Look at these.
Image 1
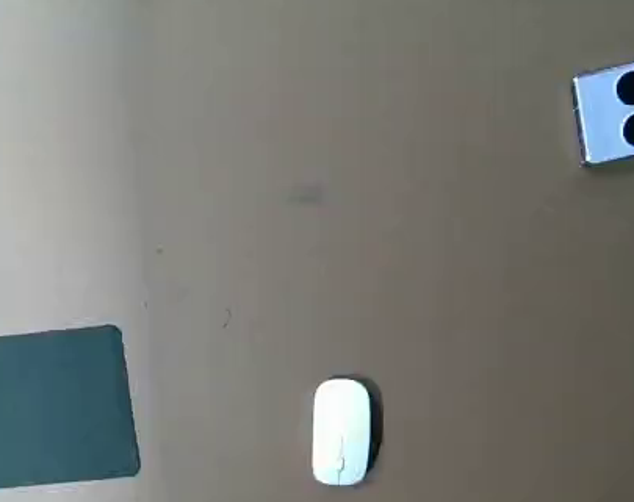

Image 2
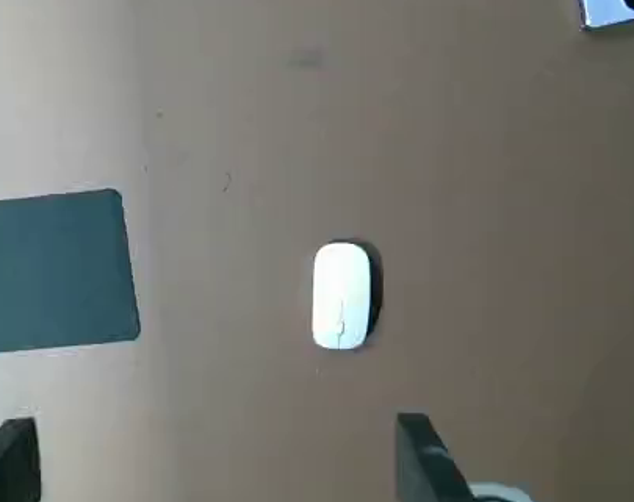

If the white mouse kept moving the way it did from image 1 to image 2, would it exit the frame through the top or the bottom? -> the top
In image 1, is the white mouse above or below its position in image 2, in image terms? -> below
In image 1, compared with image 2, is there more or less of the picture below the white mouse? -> less
